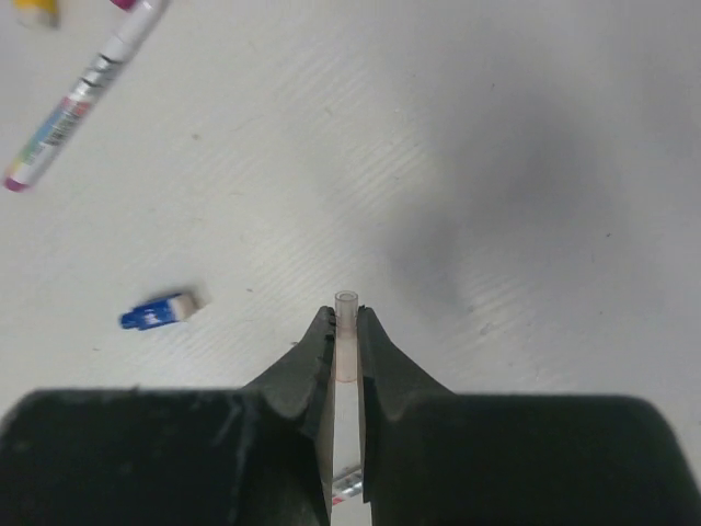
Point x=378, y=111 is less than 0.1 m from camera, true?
No.
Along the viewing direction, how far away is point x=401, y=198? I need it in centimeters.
Approximately 18.6 cm.
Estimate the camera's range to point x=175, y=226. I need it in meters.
Approximately 0.211 m.
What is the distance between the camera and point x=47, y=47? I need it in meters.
Approximately 0.203 m.
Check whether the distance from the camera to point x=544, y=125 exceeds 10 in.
No.
